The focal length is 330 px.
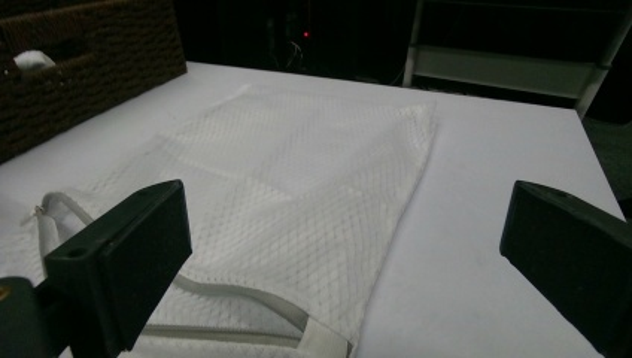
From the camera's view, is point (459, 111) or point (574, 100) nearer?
point (459, 111)

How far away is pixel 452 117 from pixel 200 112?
308 millimetres

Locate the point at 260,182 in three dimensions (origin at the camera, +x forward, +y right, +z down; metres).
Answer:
(0.290, -0.049, 0.004)

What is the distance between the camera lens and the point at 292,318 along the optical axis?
0.612 feet

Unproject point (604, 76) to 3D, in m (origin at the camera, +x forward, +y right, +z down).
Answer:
(1.250, 1.123, -0.395)

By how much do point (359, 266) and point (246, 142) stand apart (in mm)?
192

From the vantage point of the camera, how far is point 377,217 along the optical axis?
0.252m

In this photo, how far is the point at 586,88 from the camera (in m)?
1.309

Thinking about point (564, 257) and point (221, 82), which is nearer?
point (564, 257)

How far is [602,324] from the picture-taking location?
0.215 feet

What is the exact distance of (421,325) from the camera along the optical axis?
18.4cm

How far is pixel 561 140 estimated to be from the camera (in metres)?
0.333

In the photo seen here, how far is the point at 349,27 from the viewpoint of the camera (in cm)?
152.4

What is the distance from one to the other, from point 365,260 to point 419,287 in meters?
0.038

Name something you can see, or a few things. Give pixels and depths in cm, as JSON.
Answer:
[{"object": "bag", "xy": [313, 170], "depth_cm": 30.1}]

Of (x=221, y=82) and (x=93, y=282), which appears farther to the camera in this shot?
(x=221, y=82)

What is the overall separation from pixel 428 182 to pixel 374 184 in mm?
47

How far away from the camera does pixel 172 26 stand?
47.7 cm
